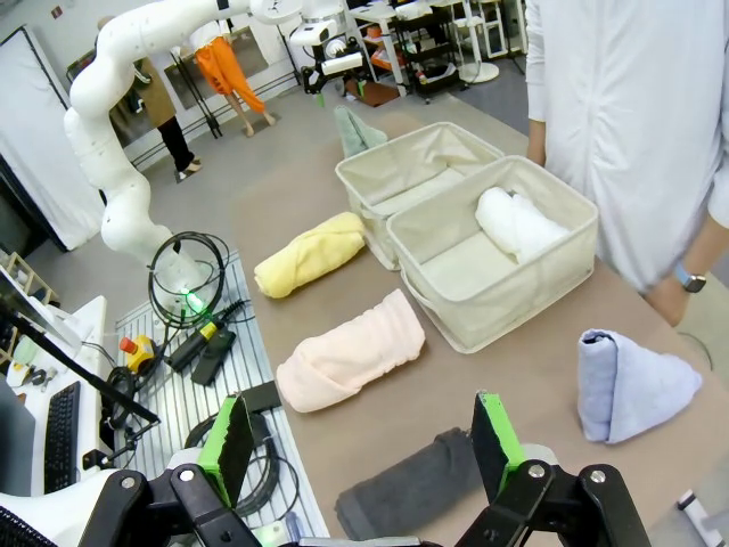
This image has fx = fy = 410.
By what amount is the surface at (337, 489) deeper than the dark grey roll seen at (410, 484) in cm? Answer: 8.6 cm.
By what amount is the surface at (440, 154) deeper than the surface at (571, 459) in cm? Answer: 42.4 cm.
By what amount is the surface at (537, 326) deeper than the surface at (550, 503) in cm? Answer: 52.7 cm.
By what amount is the surface at (205, 174) deeper than the surface at (646, 466) in cm? Answer: 293.0 cm.
